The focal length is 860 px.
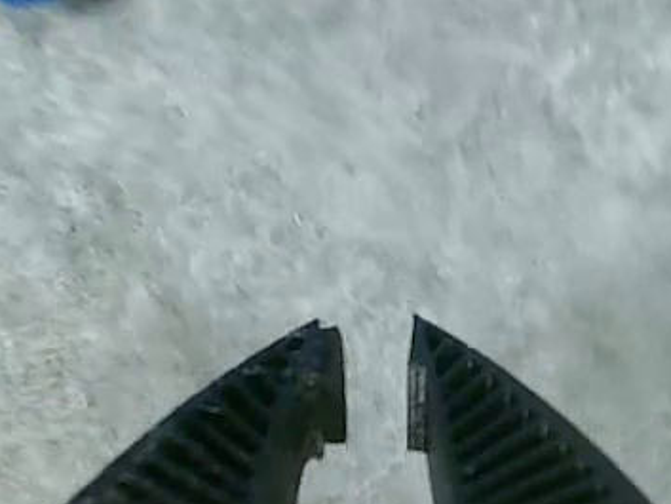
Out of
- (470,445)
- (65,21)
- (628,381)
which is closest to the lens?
(470,445)

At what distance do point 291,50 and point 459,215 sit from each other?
0.183 feet

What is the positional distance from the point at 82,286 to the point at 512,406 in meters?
0.136

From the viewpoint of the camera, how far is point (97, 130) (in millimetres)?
200

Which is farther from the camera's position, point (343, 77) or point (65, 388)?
point (65, 388)

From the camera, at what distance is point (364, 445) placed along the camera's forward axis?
24.0cm

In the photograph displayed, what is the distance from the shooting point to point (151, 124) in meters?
0.199

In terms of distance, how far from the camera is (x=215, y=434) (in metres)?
0.109

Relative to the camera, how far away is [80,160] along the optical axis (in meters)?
0.204

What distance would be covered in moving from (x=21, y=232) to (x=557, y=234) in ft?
0.424

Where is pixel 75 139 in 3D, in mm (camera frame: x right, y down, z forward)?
(-59, -26, 202)

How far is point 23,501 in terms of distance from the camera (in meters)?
0.251

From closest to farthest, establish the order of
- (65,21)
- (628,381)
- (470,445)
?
1. (470,445)
2. (65,21)
3. (628,381)

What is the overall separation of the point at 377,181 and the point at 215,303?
2.05 inches

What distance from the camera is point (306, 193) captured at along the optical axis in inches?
8.09

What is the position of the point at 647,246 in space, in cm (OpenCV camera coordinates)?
(7.7, -0.1, 20.9)

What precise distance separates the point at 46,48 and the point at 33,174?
3.0cm

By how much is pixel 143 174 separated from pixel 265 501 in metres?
0.119

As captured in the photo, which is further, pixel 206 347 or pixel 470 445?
pixel 206 347

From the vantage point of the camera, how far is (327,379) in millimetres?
129

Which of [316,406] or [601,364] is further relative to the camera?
[601,364]

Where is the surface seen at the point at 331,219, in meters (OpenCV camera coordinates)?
(-0.001, -0.008, 0.208)

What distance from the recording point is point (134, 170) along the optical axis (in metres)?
0.205
